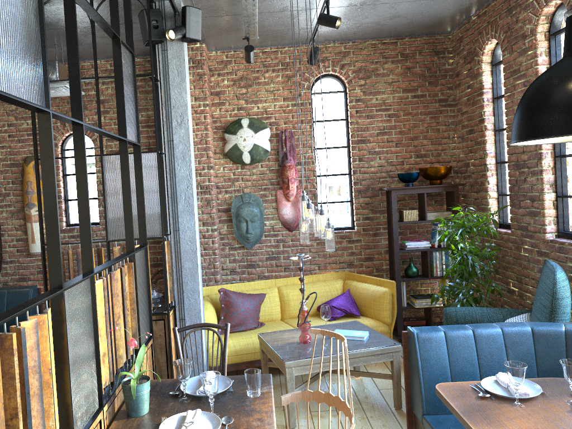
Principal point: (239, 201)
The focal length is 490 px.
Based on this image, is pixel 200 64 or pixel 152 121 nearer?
pixel 200 64

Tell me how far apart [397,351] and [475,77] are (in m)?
2.86

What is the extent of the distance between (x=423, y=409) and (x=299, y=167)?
122 inches

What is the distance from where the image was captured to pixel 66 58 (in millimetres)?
5432

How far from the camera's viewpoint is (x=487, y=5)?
4.53 metres

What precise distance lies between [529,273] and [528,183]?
75 cm

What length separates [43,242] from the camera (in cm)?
385

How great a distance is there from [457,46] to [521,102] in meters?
3.82

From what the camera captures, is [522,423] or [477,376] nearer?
[522,423]

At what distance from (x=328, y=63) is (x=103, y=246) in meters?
3.24

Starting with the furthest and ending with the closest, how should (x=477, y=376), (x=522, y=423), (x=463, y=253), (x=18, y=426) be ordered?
(x=463, y=253) → (x=477, y=376) → (x=522, y=423) → (x=18, y=426)

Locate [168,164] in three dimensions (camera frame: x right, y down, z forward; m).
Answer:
(-0.58, -0.31, 4.03)

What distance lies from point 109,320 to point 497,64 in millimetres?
4261

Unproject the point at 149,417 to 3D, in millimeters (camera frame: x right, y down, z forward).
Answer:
(-411, 999, 2280)

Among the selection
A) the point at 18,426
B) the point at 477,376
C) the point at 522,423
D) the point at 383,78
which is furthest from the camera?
the point at 383,78

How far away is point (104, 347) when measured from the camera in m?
2.31

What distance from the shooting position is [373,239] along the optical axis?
5.49 m

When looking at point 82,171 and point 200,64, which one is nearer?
point 82,171

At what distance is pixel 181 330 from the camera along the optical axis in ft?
10.2

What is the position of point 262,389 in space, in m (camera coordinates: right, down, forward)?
(0.12, 0.96, 2.52)

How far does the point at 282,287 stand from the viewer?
17.2 feet

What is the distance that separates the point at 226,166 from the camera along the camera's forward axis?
5.53m

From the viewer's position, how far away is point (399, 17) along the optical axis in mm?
4770
